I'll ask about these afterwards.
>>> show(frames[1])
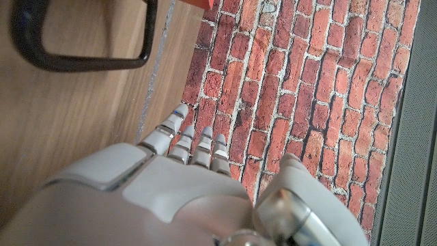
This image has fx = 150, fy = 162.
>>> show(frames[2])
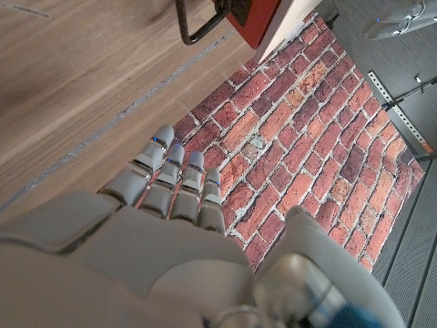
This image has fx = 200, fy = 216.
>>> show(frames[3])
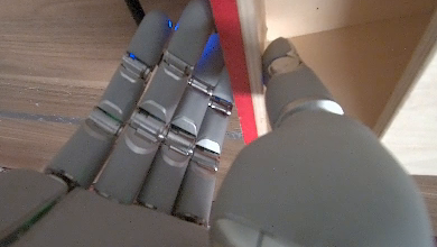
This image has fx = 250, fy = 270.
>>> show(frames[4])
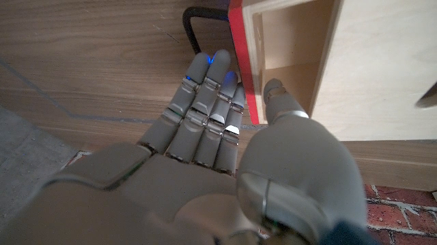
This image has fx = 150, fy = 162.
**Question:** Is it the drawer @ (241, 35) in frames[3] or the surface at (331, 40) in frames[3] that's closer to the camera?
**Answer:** The drawer @ (241, 35) in frames[3]

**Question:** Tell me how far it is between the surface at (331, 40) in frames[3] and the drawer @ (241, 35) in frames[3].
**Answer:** Approximately 4.2 inches

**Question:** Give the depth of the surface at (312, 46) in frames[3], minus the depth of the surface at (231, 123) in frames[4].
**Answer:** 2.4 inches

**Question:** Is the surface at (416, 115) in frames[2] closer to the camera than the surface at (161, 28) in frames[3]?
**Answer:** No

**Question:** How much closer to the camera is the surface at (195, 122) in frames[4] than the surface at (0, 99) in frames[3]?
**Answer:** 9.3 inches

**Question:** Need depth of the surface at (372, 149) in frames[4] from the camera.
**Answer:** Approximately 13.4 inches

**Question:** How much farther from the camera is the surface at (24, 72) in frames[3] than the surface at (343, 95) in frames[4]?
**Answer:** 6.9 inches

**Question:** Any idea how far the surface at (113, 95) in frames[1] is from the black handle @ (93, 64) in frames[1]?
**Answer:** Approximately 3.6 inches

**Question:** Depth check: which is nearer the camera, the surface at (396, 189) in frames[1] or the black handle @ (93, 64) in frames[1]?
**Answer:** The black handle @ (93, 64) in frames[1]

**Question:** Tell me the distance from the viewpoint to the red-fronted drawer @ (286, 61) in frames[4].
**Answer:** Approximately 7.0 inches

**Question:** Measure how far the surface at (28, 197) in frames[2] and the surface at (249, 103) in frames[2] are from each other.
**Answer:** Approximately 25.3 inches

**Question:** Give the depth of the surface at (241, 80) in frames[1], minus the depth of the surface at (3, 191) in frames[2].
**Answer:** 12.3 inches

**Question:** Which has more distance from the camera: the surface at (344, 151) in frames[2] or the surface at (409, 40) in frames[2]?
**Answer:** The surface at (409, 40) in frames[2]

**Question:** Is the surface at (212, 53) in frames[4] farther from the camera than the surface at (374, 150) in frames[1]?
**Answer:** No

